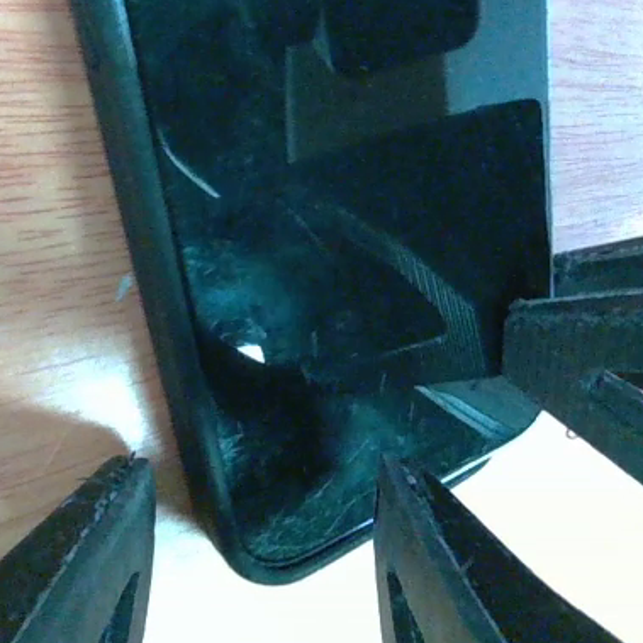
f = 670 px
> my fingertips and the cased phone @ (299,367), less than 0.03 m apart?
Yes
